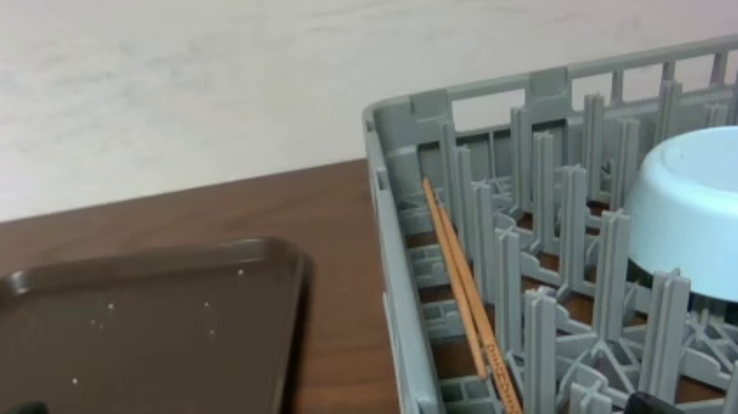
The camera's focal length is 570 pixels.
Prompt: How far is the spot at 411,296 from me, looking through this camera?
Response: roughly 232 millimetres

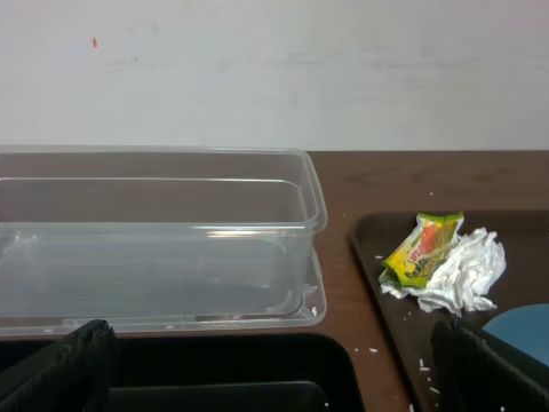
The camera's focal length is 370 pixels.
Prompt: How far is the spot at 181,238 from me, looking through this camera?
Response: roughly 259 millimetres

